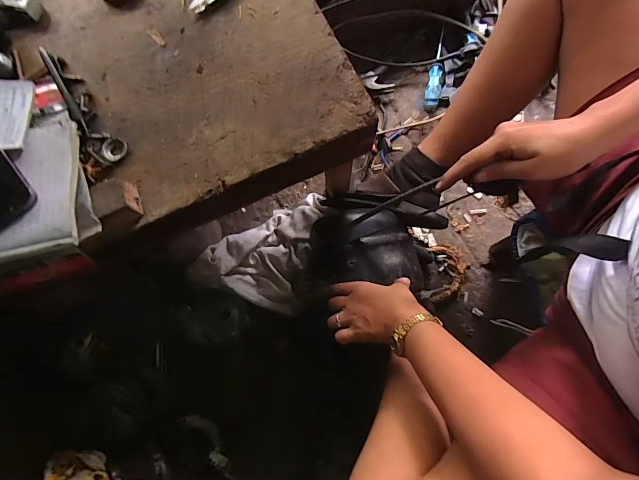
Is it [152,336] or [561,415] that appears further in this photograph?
[152,336]

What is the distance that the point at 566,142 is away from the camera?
329mm

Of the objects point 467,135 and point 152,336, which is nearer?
point 467,135

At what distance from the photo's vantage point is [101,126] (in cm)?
43.2

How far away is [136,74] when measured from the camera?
0.451 metres

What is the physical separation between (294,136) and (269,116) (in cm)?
4.4

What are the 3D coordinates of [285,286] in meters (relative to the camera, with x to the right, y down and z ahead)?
(-0.066, 0.091, 0.681)

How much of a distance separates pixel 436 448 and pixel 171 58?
1.825 feet

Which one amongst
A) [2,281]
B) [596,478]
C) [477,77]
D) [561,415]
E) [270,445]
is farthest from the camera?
[270,445]

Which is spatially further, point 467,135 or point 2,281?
point 467,135

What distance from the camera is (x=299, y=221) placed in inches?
26.66

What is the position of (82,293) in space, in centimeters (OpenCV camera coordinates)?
(-44.4, 10.1, 65.6)

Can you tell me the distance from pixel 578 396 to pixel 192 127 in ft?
1.648

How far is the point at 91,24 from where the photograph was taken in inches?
18.38

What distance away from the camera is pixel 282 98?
435 mm

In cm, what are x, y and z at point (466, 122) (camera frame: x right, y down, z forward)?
(22.4, -18.0, 53.4)

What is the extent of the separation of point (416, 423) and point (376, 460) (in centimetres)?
6.3

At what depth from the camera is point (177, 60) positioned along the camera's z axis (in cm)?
45.1

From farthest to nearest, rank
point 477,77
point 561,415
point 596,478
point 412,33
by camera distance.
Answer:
point 412,33 > point 477,77 > point 561,415 > point 596,478

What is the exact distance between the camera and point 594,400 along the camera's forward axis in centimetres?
32.5

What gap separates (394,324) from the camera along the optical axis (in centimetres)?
42.1

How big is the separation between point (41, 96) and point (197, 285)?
1.250ft

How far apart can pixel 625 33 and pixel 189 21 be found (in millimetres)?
524
